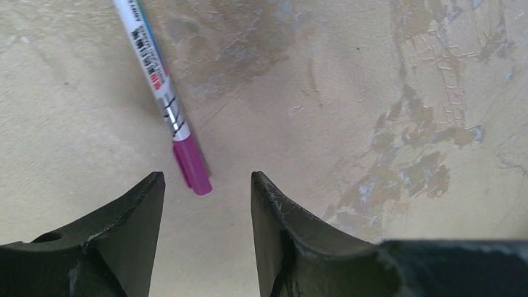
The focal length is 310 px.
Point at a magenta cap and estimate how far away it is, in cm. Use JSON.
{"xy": [185, 148], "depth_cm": 17.4}
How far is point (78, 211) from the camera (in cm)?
18.6
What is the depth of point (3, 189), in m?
0.167
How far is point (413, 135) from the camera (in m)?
0.230
